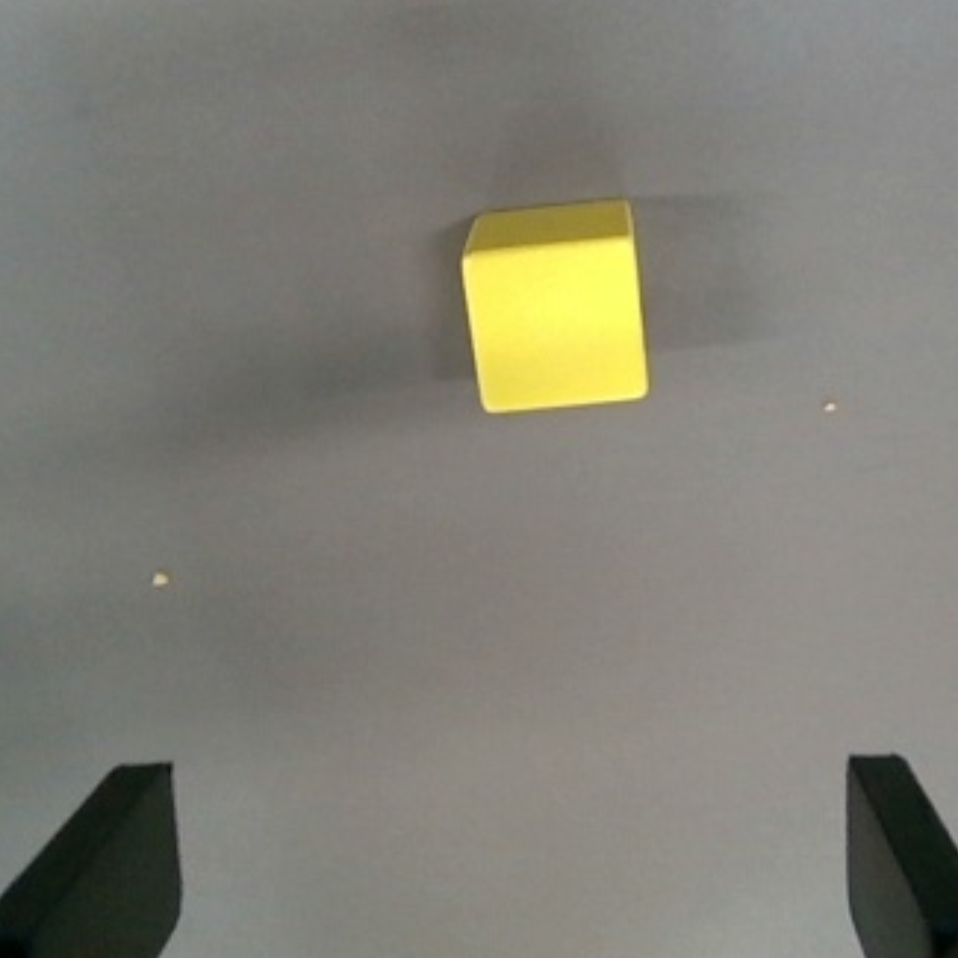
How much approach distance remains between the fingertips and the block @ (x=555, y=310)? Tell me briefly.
0.171 m ahead.
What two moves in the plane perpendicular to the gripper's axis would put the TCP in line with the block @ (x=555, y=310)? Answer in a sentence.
Shift 0.003 m right and 0.056 m up.
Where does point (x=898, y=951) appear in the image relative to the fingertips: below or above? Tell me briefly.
In the image, point (x=898, y=951) is below the fingertips.
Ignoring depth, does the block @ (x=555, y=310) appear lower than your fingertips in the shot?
No.
